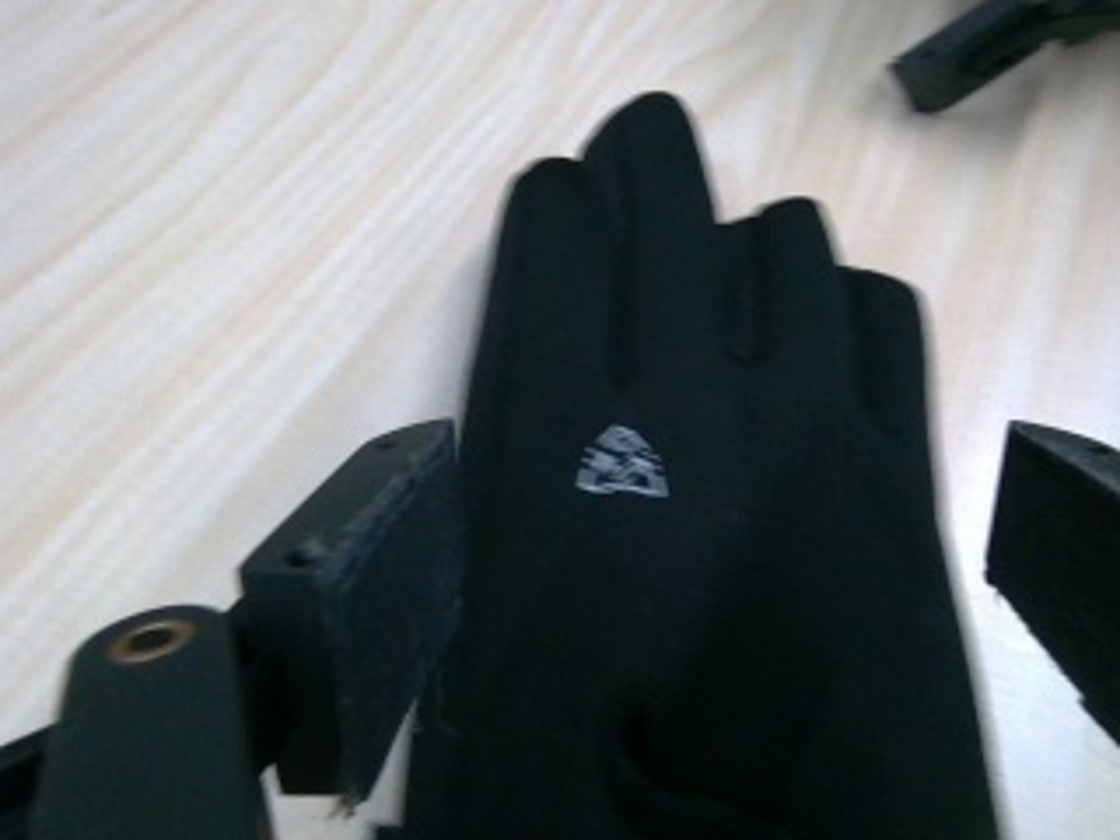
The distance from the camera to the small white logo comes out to 14.1 cm.
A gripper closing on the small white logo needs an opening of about 1.4 cm.
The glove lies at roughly 12.7 cm from the camera.
